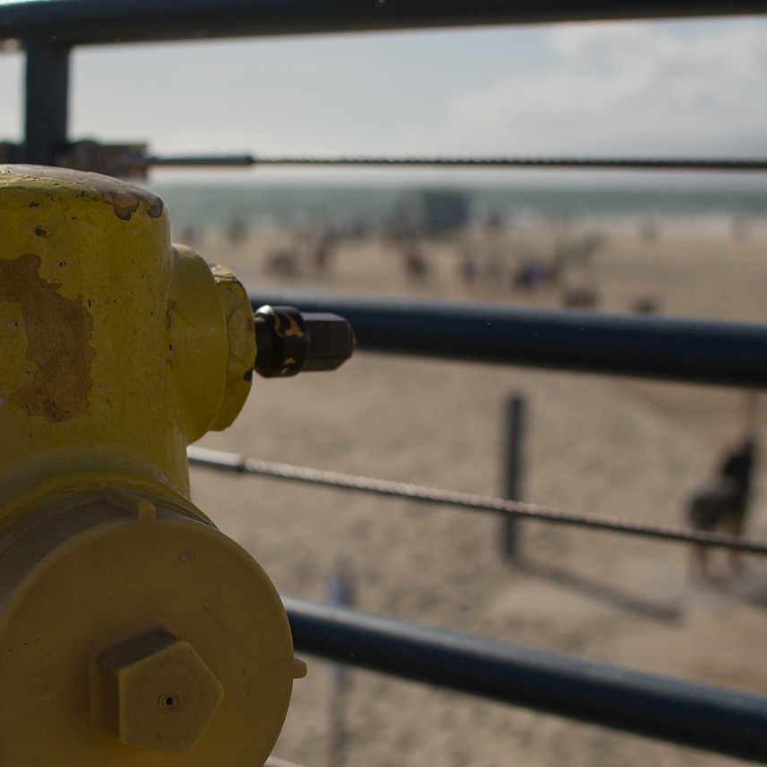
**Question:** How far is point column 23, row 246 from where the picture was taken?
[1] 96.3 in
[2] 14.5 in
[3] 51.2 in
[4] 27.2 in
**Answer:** 4

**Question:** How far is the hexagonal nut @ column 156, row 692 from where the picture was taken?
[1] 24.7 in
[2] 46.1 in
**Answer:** 1

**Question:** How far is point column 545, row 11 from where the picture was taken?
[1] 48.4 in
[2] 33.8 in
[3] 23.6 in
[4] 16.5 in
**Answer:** 2

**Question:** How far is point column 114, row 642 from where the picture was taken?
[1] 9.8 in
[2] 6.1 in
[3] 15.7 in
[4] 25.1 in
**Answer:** 4

